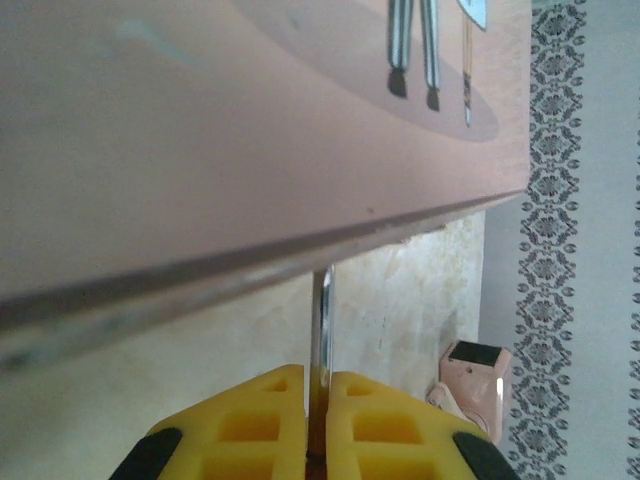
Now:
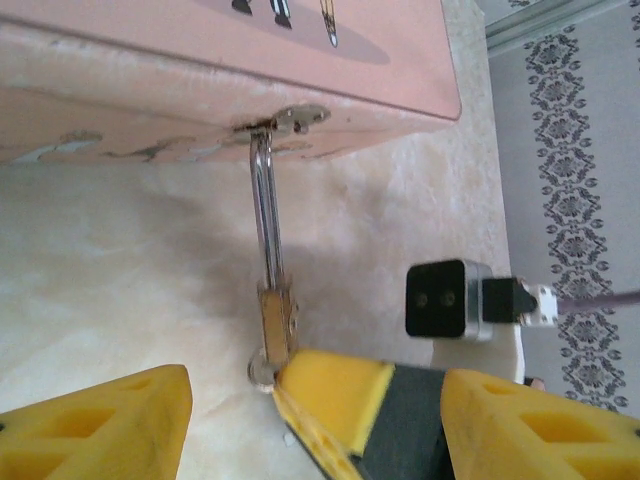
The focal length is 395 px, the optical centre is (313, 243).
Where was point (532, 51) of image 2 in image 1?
[538, 18]
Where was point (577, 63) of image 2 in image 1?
[582, 38]
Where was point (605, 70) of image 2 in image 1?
[608, 50]
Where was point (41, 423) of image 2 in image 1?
on the gripper
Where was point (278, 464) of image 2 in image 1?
hidden
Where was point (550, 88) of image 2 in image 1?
[550, 61]
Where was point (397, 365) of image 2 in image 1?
moved
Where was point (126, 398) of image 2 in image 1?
on the gripper
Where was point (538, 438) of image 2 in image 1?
on the gripper
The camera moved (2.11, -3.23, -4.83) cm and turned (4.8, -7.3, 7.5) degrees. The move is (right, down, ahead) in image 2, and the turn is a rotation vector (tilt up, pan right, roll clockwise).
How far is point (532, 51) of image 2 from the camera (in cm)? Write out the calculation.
Match in image 1: (538, 18)
Lens distortion: small
Corrected for the turn = (538, 18) rotated by (-4.8, 7.3, -7.5) degrees = (566, 13)
Parallax in y = 13 − 51 = -38 px
Pixels from centre = 13 − 243 = -230 px
Depth = (focal length × move down − pixels from centre × move ahead) ÷ parallax = (395 × (-3.23) − (-230) × (-4.83)) ÷ (-38) = (-1275.85 − 1110.9) ÷ (-38) = -2386.75 ÷ (-38) = 62.8 cm
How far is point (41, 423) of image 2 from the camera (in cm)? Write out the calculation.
Match in image 1: it moves with the camera, so can't triangulate
Depth ≈ 6.6 cm
